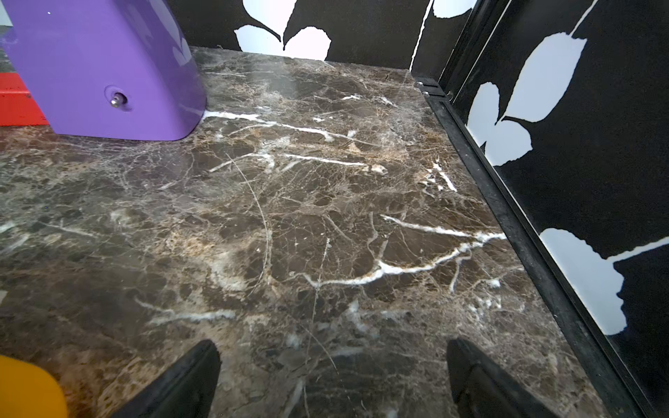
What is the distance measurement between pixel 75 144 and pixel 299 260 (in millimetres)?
218

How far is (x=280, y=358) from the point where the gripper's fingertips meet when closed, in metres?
0.06

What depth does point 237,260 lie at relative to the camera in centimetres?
16.7

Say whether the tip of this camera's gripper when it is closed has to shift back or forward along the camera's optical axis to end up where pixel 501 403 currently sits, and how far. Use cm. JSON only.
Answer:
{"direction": "back", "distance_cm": 3.0}

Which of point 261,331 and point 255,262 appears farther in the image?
point 255,262

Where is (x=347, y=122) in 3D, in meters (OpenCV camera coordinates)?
(0.020, -0.103, 0.281)

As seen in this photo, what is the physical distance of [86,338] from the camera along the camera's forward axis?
13.0 centimetres

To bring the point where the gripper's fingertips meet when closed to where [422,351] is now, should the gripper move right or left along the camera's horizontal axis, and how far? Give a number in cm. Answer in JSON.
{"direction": "right", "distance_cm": 5.9}

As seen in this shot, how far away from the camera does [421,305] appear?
16.9cm

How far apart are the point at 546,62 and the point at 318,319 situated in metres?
0.38

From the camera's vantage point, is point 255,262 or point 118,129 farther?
point 118,129

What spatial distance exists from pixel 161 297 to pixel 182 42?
0.21 m

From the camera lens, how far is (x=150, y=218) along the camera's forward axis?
6.88 inches

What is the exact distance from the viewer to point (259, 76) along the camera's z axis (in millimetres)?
309

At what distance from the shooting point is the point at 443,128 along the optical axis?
30.5 cm

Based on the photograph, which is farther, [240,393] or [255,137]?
[255,137]

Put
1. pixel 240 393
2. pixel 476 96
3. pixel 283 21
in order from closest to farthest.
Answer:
pixel 240 393
pixel 283 21
pixel 476 96

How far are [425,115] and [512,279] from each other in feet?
0.71

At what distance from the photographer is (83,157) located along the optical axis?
0.644ft

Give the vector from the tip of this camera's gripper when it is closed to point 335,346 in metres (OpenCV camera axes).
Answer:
(0.002, 0.026, 0.051)

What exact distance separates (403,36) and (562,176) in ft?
0.95

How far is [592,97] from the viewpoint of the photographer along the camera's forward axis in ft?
0.79

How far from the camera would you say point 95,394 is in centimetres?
11.7

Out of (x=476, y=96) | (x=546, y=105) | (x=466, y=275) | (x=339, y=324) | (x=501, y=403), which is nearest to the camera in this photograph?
(x=501, y=403)

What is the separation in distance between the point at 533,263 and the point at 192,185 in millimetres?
310

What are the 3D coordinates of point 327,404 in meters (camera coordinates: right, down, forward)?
(-0.002, 0.098, 0.129)

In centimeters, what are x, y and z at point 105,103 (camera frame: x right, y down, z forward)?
(-18.2, -8.4, 18.9)
